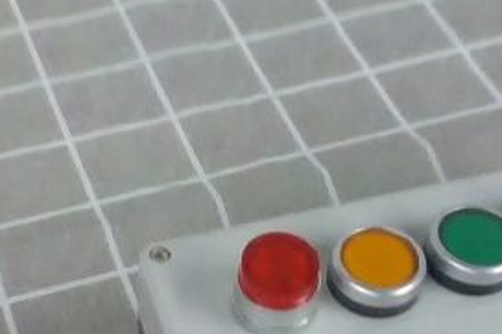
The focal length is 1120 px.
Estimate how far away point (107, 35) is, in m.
0.55
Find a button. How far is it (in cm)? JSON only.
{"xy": [377, 264], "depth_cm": 34.9}
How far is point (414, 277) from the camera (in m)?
0.34
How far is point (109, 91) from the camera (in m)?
0.52
